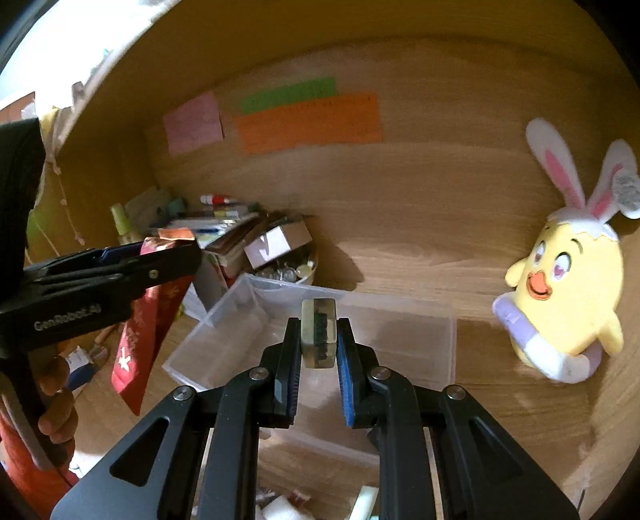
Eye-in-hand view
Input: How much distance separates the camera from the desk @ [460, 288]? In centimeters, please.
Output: 32.6 cm
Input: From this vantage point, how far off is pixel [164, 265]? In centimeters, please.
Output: 11.9 cm
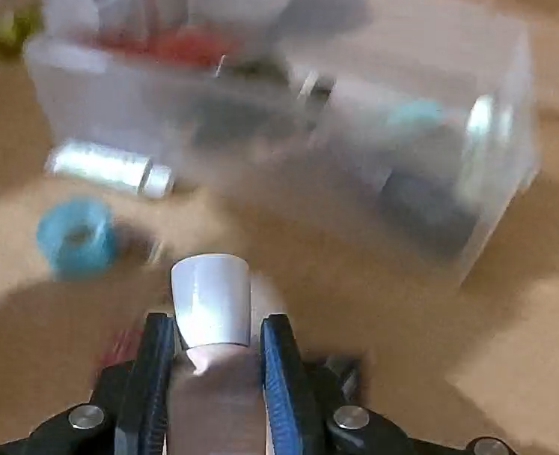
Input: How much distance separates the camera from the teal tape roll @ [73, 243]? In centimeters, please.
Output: 20.1 cm
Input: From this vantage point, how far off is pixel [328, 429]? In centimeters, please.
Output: 7.9 cm
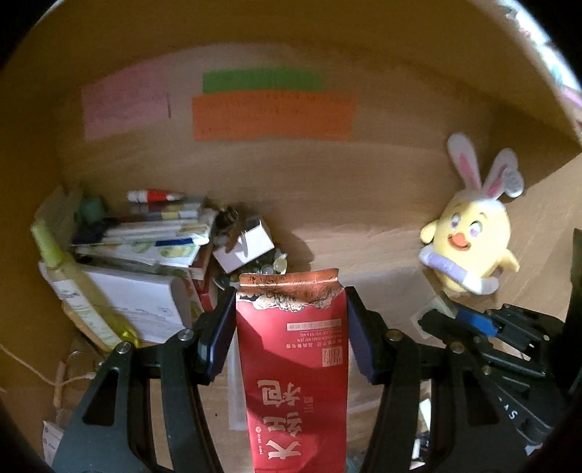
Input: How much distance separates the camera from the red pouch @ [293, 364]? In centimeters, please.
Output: 9.3 cm
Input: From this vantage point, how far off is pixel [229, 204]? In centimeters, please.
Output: 31.1 cm
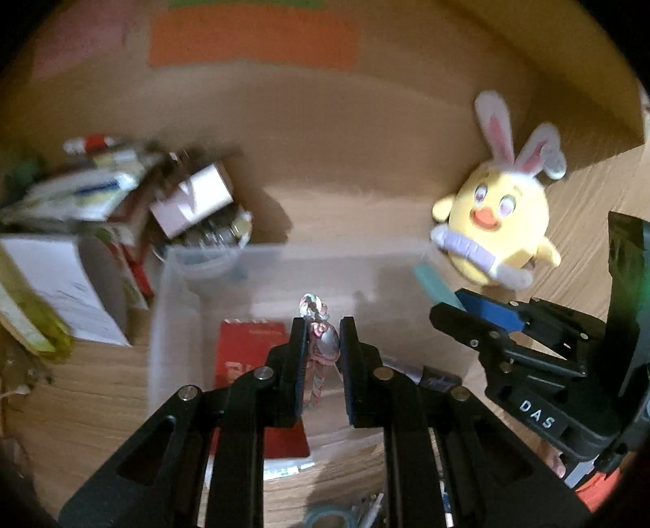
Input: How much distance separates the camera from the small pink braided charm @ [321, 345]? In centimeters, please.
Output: 11.8 cm
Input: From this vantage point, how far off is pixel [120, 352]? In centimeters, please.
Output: 17.0 cm
